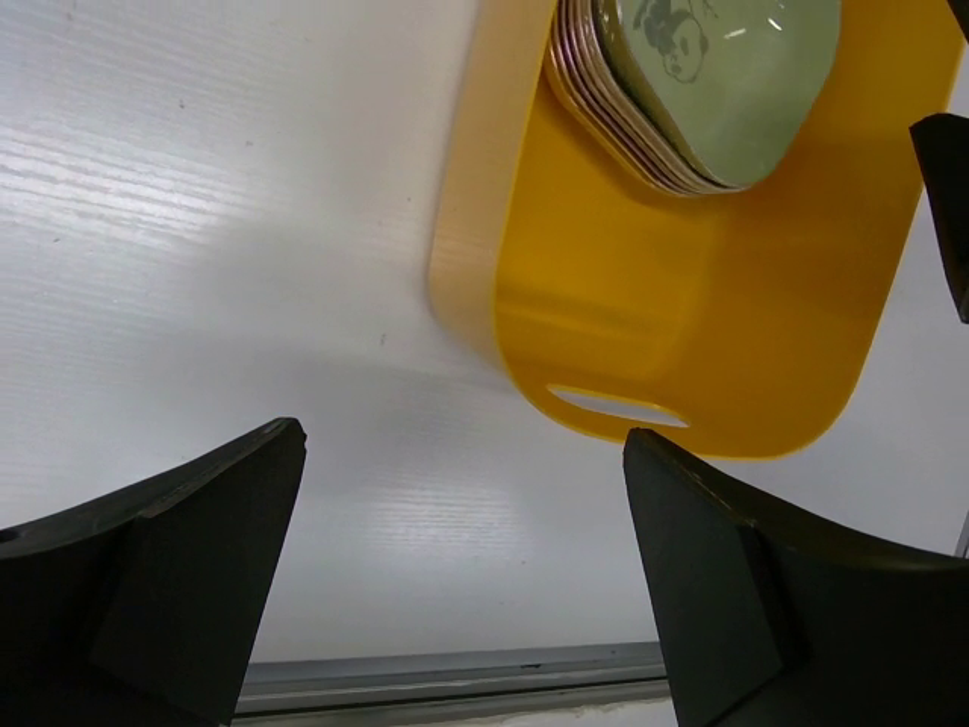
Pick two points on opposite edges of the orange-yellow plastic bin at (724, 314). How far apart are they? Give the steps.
Real size: about 22.2 cm
Opposite edges: (449, 163), (904, 242)
Apparent size = sqrt((904 - 449)^2 + (242 - 163)^2) = 462 px
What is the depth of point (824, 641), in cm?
6.2
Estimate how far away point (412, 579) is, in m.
0.344
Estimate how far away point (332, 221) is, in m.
0.289
